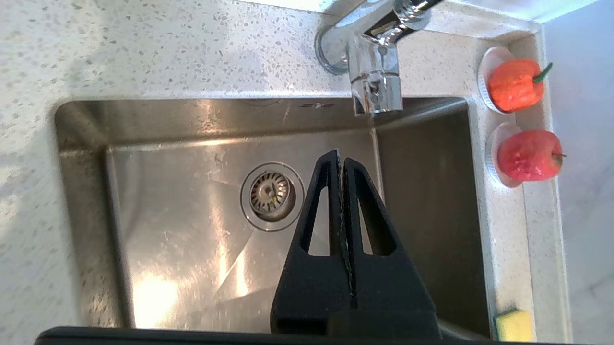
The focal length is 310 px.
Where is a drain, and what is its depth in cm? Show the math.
Location: (271, 189)
Edges: (272, 163), (272, 230)
Size in pixels = 230 - 163 = 67 px
Physical size: about 11.2 cm
Distance = focal length * physical size / size in pixels = 310 * 11.2 / 67 = 51.8 cm
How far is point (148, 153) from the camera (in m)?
0.42
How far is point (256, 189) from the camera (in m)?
0.50
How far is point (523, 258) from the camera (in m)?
0.50
